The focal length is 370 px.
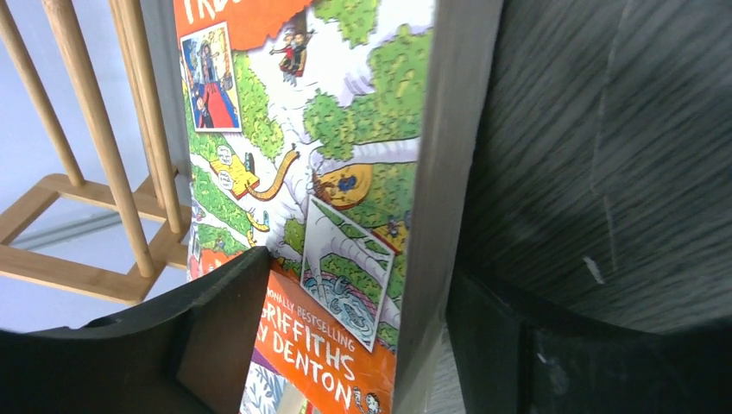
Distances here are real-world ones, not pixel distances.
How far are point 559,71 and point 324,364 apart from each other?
116 mm

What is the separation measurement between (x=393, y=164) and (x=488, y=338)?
0.170ft

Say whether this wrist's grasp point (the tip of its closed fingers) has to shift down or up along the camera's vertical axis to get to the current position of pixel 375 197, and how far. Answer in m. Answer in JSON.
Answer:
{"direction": "up", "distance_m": 0.022}

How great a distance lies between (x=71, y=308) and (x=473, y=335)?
0.935 metres

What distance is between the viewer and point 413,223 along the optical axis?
0.093m

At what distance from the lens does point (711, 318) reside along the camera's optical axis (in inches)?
3.42

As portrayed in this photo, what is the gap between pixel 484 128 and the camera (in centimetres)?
11.9

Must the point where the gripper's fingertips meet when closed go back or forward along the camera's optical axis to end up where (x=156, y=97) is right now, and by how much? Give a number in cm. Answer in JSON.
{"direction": "forward", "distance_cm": 19.8}

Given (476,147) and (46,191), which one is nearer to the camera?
(476,147)

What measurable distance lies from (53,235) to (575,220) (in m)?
1.045

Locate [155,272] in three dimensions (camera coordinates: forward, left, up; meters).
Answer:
(0.435, 0.242, -0.071)

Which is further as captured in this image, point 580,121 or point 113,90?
point 113,90

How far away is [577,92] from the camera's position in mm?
94

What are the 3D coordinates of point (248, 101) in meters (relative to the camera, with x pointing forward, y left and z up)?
(0.130, 0.040, 0.039)

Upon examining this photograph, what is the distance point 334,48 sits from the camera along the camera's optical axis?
9.7cm

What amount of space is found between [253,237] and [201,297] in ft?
0.188

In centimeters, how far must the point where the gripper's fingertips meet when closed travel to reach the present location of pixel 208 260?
8.1

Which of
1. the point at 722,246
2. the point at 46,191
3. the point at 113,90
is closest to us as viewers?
the point at 722,246

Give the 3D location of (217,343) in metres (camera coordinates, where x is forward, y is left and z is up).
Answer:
(0.097, 0.038, -0.035)

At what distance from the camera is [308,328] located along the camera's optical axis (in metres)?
0.134

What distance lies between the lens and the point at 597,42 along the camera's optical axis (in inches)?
3.43

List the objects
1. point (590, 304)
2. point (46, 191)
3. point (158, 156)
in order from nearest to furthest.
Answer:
point (590, 304)
point (158, 156)
point (46, 191)

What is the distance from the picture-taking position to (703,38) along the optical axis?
0.073m

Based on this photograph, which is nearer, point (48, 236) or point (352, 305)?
point (352, 305)

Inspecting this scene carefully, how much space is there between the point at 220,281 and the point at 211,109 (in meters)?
0.077

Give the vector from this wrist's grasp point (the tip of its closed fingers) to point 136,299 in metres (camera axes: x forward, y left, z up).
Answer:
(0.262, 0.247, -0.080)

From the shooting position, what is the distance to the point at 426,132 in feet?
0.281
